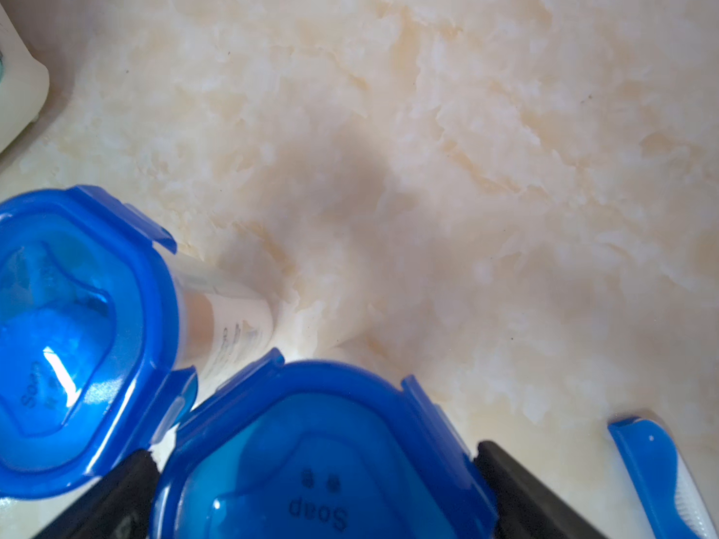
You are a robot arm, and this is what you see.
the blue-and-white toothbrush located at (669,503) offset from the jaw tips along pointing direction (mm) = 53
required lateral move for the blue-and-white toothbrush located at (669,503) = right
